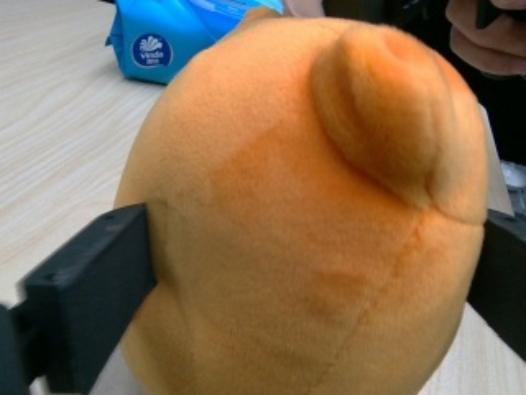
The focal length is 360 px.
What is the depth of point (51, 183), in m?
0.212
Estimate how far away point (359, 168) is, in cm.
6.8
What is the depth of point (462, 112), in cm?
7.0
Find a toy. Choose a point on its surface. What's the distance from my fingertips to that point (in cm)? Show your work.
Where the fingertips would meet: at (299, 221), depth ≈ 11.4 cm
Toy: at (308, 214), depth ≈ 6.8 cm
Forward = object depth − fingertip depth = 6.8 − 11.4 = -4.6 cm
Right of the fingertips ≈ -0.2 cm
Down from the fingertips ≈ -0.4 cm
Total distance = √(forward² + right² + down²) = √((-4.6)² + (-0.2)² + (-0.4)²) = 4.6 cm
